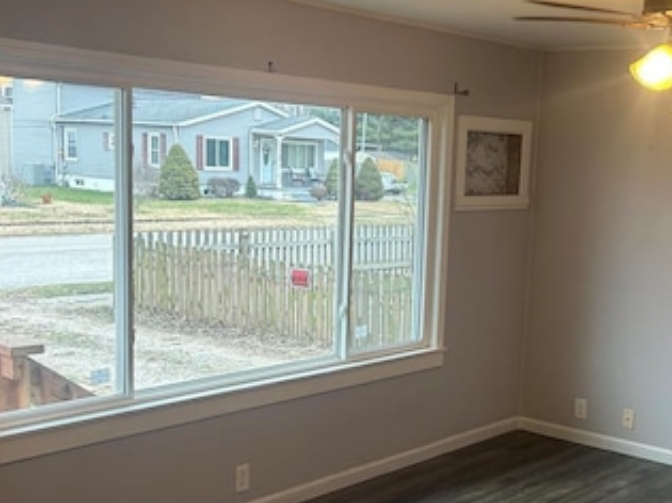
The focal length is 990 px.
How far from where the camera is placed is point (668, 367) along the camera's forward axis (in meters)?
5.52

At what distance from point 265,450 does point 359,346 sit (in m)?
0.84

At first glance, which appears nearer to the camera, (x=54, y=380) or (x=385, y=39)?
(x=54, y=380)

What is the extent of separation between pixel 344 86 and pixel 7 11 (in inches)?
65.7

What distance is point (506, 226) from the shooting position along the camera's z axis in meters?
5.95

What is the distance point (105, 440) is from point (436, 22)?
259cm

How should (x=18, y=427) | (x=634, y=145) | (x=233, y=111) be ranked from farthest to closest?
(x=634, y=145)
(x=233, y=111)
(x=18, y=427)

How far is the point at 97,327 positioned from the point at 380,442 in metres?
1.83

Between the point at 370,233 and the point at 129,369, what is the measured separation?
1563 mm

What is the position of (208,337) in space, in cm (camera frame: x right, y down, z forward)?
(-57, 39, 456)

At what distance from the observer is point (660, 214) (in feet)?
18.1

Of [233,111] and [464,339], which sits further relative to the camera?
[464,339]

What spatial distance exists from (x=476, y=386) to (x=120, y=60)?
299 cm

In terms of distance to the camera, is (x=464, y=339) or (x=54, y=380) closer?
(x=54, y=380)

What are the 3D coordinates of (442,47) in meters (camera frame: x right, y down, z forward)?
(0.57, -1.08, 5.34)

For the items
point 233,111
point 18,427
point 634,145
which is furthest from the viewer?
point 634,145

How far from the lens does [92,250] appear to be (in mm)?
4112

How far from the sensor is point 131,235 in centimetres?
420

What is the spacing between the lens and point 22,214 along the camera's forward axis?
3.87m

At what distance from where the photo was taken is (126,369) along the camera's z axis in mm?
4228

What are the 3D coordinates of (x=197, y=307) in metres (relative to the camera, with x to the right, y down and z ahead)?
(-0.61, 0.26, 4.50)

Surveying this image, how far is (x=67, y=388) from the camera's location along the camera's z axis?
4.06m

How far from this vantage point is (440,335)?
562 cm
